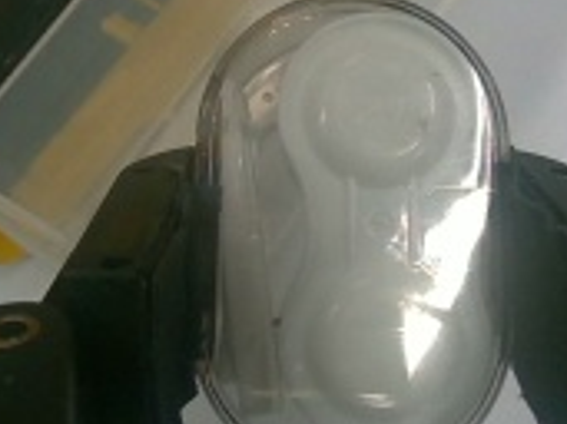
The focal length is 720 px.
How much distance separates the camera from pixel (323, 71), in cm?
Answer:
9.8 cm
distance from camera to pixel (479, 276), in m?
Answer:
0.098 m
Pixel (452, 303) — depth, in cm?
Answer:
9.6 cm
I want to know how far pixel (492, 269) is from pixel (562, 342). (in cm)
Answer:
1.8 cm
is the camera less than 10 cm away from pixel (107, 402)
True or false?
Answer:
true
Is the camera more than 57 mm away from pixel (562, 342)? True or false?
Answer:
true
